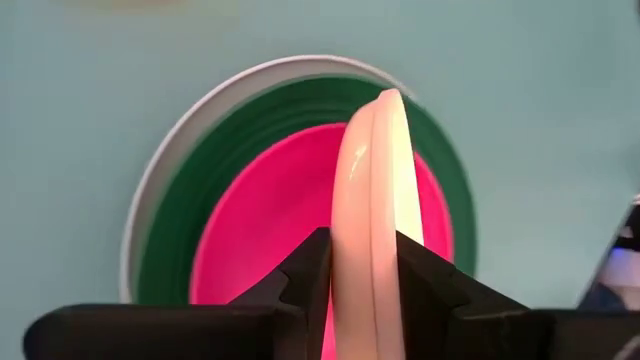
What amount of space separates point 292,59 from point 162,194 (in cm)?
12.2

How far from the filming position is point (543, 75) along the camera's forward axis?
0.386 metres

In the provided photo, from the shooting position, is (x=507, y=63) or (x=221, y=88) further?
(x=507, y=63)

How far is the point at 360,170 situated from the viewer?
0.096m

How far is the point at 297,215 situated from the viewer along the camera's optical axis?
0.201m

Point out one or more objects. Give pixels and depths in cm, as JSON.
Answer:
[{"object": "magenta plate", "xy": [270, 220], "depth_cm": 19.1}]

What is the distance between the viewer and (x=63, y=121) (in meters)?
0.159

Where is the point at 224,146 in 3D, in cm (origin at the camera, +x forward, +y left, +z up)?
(17.3, 5.3, 2.0)

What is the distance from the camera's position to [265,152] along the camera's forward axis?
0.185 meters

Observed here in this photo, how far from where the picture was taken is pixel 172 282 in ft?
0.535

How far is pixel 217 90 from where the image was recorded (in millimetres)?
192

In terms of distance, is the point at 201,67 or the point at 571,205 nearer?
the point at 201,67

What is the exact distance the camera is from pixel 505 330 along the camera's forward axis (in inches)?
1.69

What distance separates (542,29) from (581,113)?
0.468 ft

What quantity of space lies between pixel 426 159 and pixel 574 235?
0.356 meters

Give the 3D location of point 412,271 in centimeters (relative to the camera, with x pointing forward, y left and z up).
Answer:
(7.4, -2.1, -2.0)

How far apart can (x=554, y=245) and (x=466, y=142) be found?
0.233 m

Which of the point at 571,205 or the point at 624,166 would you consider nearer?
the point at 571,205
